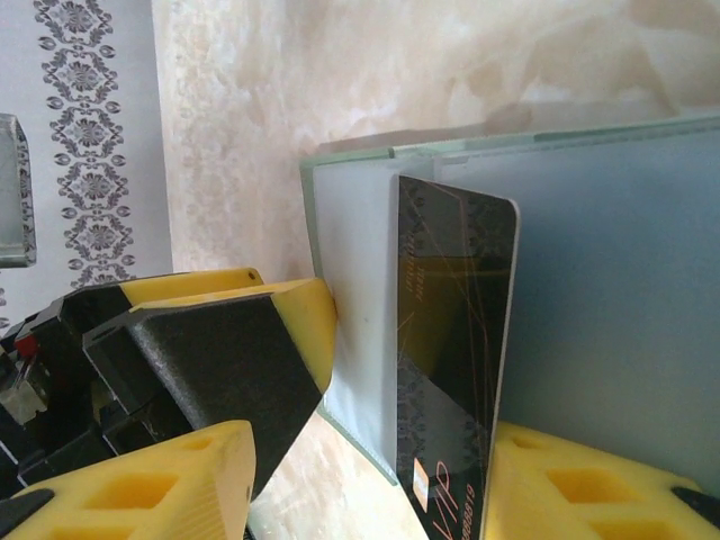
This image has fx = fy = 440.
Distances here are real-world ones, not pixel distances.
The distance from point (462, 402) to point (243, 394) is 6 cm.
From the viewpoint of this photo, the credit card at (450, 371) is 9 cm away.
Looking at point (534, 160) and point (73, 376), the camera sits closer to point (534, 160).
